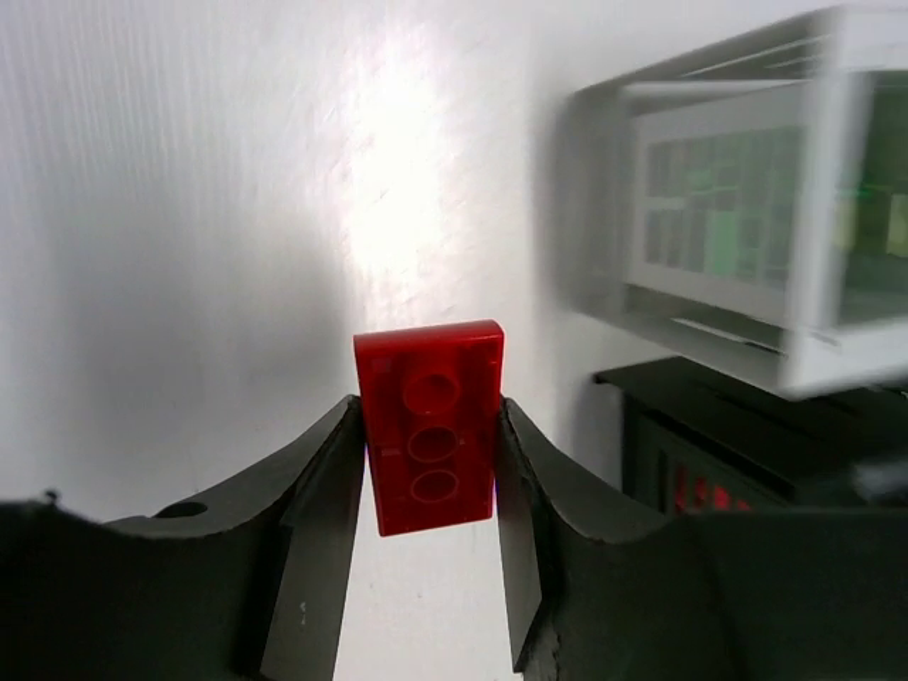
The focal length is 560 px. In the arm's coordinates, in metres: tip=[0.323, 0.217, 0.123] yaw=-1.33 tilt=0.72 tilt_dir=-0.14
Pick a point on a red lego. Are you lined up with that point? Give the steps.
Red lego: pixel (430, 382)
Going straight down, the gripper lands at: (430, 410)
Offset right in the picture ~ -0.006 m
Offset up in the picture ~ 0.015 m
Picture right, in the arm's axes = (cos(yaw), sin(yaw)) = (cos(-1.33), sin(-1.33)) = (0.238, -0.971)
Picture up, in the arm's axes = (-sin(yaw), cos(yaw)) = (0.971, 0.238)
Move = offset right * picture right + offset up * picture up = -0.006 * (0.238, -0.971) + 0.015 * (0.971, 0.238) = (0.013, 0.009) m
New position = tip + move = (0.323, 0.217) + (0.013, 0.009) = (0.336, 0.226) m
Length of the move = sqrt(0.013**2 + 0.009**2) = 0.016 m
Lined up (within 0.02 m)? 0.016 < 0.02, so yes
